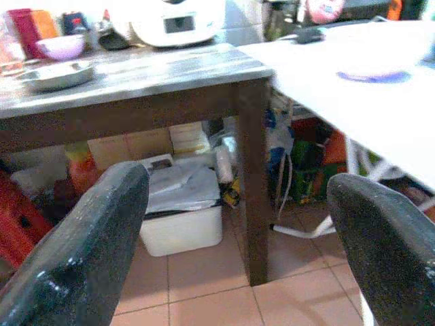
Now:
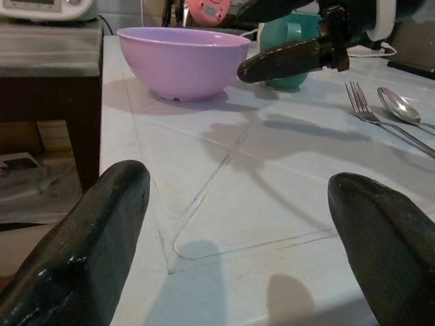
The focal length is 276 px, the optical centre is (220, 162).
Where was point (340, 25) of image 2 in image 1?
out of view
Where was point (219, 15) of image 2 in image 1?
[336, 11]
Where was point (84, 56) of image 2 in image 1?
[252, 62]
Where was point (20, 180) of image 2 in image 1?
[164, 178]
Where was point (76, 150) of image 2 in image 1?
[244, 139]
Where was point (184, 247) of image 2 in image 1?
out of view
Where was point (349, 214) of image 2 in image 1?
on the gripper
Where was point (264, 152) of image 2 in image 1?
out of view
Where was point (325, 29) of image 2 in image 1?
out of view
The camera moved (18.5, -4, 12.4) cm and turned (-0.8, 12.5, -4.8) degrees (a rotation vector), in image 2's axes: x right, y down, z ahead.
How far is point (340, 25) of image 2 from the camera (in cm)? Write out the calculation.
Same point in image 1: out of view, so can't triangulate
Estimated depth ~ 18.2 cm
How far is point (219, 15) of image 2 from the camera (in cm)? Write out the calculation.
Same point in image 1: (336, 11)
Lens distortion: small
Without the rotation = (336, 11) rotated by (0.8, -12.5, 4.8) degrees = (282, 24)
Shift in x = 282 - 219 = 63 px
Pixels from centre = 282 - 220 = 62 px
Depth = (focal length * move right - pixels from centre * move ahead) / shift = (276 * 18.5 - 62 * 12.4) / 63 = (5106 - 768.8) / 63 = 4337.2 / 63 = 68.8 cm
